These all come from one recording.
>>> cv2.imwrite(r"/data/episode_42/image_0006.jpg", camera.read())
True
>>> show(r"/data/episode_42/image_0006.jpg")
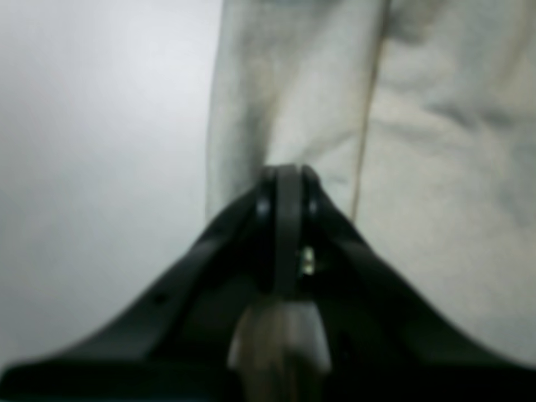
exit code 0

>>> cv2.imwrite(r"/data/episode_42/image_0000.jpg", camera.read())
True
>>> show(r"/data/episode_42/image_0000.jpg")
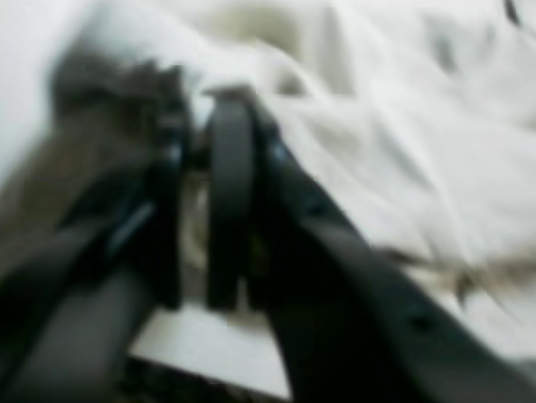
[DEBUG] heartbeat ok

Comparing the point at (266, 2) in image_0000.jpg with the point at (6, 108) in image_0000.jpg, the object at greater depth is the point at (266, 2) in image_0000.jpg.
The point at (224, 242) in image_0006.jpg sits 3.2 inches from the camera.
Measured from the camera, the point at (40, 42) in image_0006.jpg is 4.7 inches away.
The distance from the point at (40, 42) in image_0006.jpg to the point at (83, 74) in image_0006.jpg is 0.7 inches.
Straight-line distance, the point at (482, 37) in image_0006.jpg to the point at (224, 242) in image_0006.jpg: 5.6 inches.
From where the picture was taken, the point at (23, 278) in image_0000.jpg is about 2.7 inches away.
